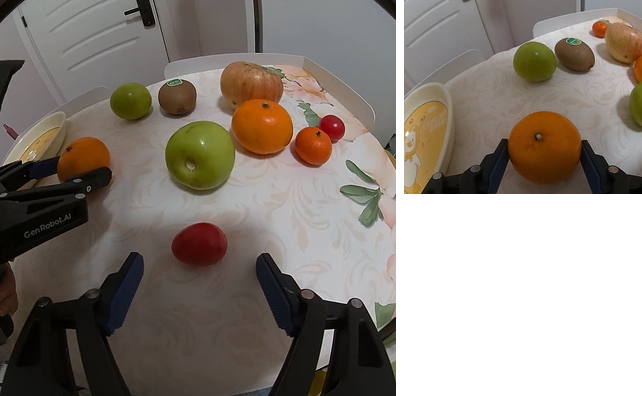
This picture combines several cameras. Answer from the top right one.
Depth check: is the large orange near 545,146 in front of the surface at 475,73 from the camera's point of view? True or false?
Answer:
true
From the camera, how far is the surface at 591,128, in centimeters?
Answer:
Depth: 12.8 cm.
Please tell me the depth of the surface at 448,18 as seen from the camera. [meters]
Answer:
The depth is 0.777 m.
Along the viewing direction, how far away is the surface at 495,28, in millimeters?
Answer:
That's 1008 mm.
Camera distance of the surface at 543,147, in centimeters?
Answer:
Approximately 8.4 cm.
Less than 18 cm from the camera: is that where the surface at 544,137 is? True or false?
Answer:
true
